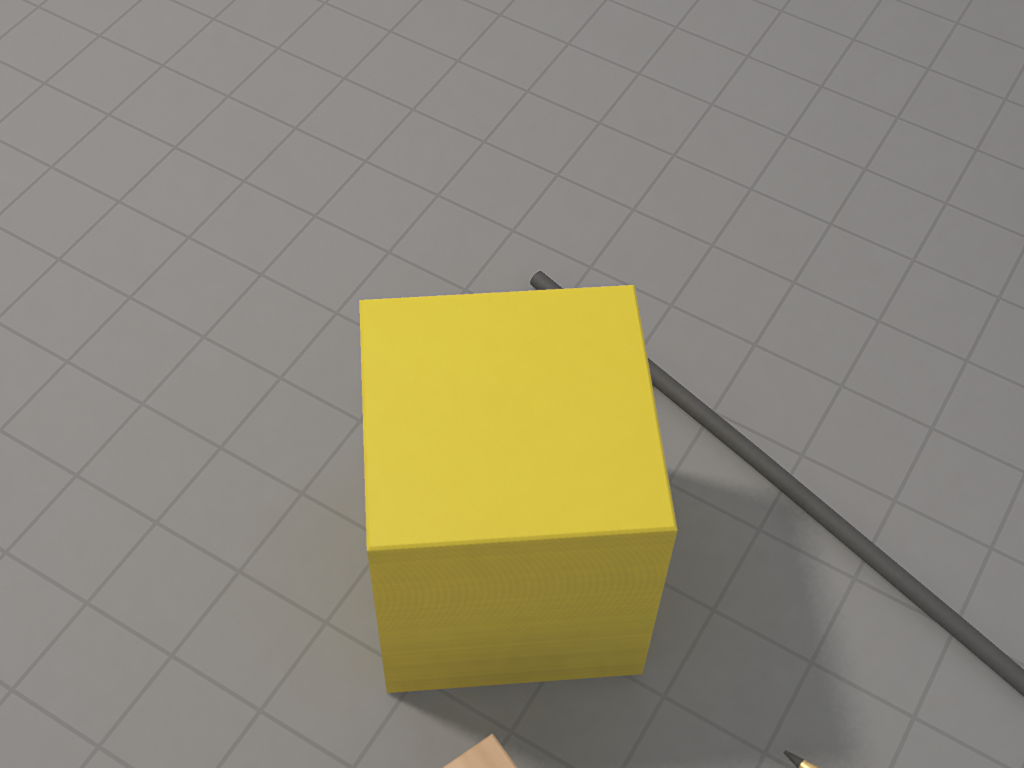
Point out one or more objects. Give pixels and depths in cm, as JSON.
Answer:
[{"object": "block", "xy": [512, 486], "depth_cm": 25.5}]

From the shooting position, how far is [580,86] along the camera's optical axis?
1.345 ft

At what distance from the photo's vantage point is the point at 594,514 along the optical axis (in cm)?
25.2

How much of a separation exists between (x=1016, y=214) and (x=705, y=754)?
183 millimetres

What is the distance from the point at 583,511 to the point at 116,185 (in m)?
0.196

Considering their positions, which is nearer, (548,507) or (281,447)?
(548,507)

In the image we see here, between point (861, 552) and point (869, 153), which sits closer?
point (861, 552)

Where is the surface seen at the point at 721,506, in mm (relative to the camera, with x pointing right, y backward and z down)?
(50, -330, 29)

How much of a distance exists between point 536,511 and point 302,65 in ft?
0.689

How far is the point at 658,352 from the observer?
355 mm

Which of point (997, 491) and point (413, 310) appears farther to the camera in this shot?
point (997, 491)

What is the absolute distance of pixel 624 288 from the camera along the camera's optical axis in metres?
0.282

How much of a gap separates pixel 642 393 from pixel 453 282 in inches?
4.38

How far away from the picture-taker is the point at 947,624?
0.310 m

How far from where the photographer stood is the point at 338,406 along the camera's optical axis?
344mm

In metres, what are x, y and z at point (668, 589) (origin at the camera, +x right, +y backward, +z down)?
(0.036, -0.317, 0.047)

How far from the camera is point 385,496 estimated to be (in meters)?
0.253

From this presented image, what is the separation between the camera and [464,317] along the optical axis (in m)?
0.277
